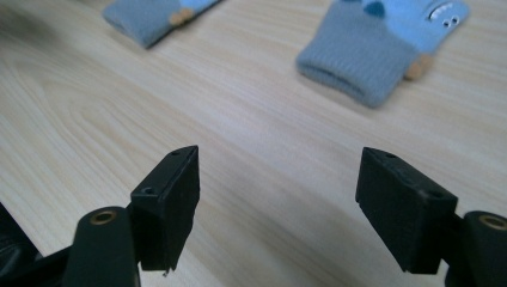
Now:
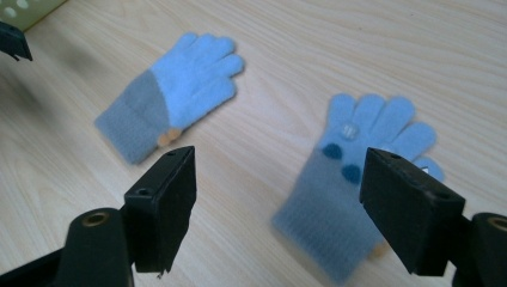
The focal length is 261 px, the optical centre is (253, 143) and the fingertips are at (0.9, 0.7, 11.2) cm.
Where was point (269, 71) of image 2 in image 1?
out of view
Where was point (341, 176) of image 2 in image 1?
[363, 14]
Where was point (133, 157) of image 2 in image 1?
[144, 33]
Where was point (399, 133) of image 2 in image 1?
out of view
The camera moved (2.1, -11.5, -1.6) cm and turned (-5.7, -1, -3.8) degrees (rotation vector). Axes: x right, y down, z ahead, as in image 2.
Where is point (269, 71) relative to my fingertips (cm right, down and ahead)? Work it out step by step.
Match in image 1: out of view, so can't triangulate
Depth ≈ 22.8 cm
Right of the camera = (x - centre x) · depth / focal length = (269 - 253) · 22.8 / 261 = 1.4 cm
Down from the camera = (y - centre y) · depth / focal length = (71 - 143) · 22.8 / 261 = -6.3 cm
From the fingertips = (right, down, depth) - fingertips = (1.4, -6.3, 22.8) - (0.9, 0.7, 11.2) = (0.5, -7.0, 11.6) cm
Between the fingers? no
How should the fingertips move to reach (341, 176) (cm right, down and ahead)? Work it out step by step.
Match in image 1: (363, 14)
Lens distortion: small
Corrected for the turn = (363, 14) rotated by (5.7, 1, 3.8) degrees = (385, -13)
Disparity in y = -13 - 176 = -189 px
Pixels from centre = -13 - 143 = -156 px
Depth = (focal length · move down - pixels from centre · move ahead) / disparity = (261 · (-11.5) - (-156) · (-1.6)) / (-189) = (-3001.5 - 249.6) / (-189) = -3251.1 / (-189) = 17.2 cm
Right of the camera = (x - centre x) · depth / focal length = (341 - 253) · 17.2 / 261 = 5.8 cm
Down from the camera = (y - centre y) · depth / focal length = (176 - 143) · 17.2 / 261 = 2.2 cm
From the fingertips = (right, down, depth) - fingertips = (5.8, 2.2, 17.2) - (0.9, 0.7, 11.2) = (4.9, 1.5, 6.0) cm
Between the fingers? no
